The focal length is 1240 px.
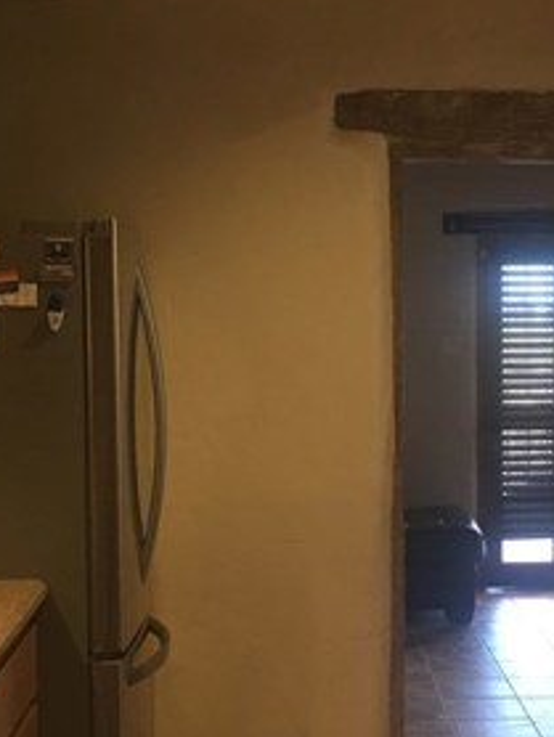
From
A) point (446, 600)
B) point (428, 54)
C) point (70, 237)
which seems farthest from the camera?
point (446, 600)

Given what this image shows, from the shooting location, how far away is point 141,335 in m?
3.50

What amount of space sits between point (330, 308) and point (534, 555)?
3.68 m

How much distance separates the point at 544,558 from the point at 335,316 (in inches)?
145

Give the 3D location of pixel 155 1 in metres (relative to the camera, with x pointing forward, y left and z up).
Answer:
(3.65, 0.35, 1.07)

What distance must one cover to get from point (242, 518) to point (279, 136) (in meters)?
1.13

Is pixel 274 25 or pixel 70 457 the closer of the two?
pixel 70 457

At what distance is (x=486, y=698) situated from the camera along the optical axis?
494 centimetres

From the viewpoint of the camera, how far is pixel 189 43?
365 cm

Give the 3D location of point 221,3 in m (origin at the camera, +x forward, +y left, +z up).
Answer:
(3.64, 0.16, 1.06)

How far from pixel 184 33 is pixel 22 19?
0.47 meters

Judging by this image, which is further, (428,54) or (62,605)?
(428,54)

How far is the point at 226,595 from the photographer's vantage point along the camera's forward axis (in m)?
3.71

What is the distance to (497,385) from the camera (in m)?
6.82

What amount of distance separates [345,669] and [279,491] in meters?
0.57

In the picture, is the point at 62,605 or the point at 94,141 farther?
the point at 94,141

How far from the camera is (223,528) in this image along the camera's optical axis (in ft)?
12.2

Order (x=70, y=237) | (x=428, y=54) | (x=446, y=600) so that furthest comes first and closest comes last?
1. (x=446, y=600)
2. (x=428, y=54)
3. (x=70, y=237)

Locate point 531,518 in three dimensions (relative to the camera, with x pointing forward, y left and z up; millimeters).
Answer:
(6895, -1427, -841)

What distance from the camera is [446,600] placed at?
614cm

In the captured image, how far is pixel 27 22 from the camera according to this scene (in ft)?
12.1

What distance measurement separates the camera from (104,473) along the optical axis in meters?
2.98

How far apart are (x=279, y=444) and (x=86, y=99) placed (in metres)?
1.15
